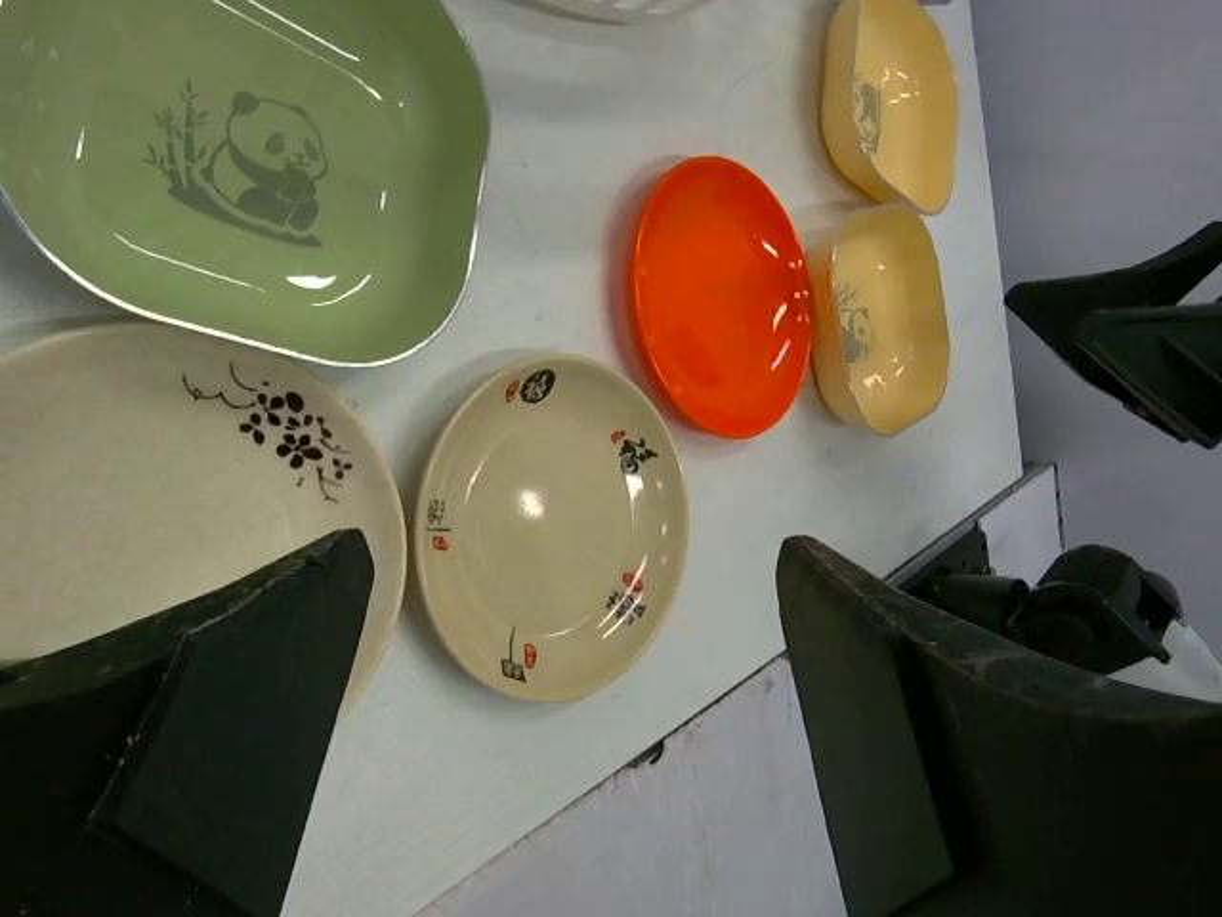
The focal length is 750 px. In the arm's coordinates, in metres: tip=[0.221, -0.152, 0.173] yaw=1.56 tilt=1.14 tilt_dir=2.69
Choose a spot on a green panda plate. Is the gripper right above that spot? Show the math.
Green panda plate: pixel (256, 172)
Spot straight below the gripper: (283, 536)
Gap right in the picture ~ -0.015 m
Gap up in the picture ~ 0.126 m
Picture right, in the arm's axes = (cos(yaw), sin(yaw)) = (cos(1.56), sin(1.56)) = (0.011, 1.000)
Picture up, in the arm's axes = (-sin(yaw), cos(yaw)) = (-1.000, 0.011)
Move = gap right * picture right + gap up * picture up = -0.015 * (0.011, 1.000) + 0.126 * (-1.000, 0.011) = (-0.126, -0.014) m
Goal = tip + move = (0.221, -0.152) + (-0.126, -0.014) = (0.095, -0.166) m
Length of the move = sqrt((-0.126)**2 + (-0.014)**2) = 0.127 m
Lined up (within 0.02 m)? 0.127 >= 0.02, so no
